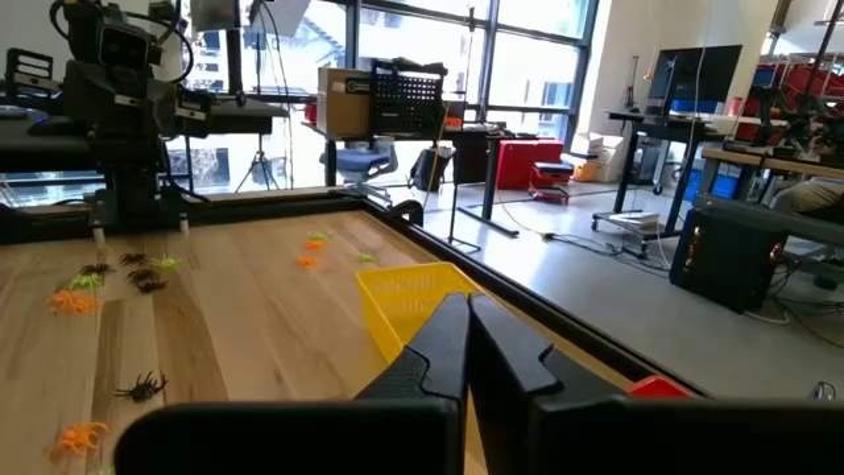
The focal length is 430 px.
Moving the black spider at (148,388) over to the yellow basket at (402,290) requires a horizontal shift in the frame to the right.
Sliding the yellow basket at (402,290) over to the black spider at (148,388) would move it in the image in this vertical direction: down.
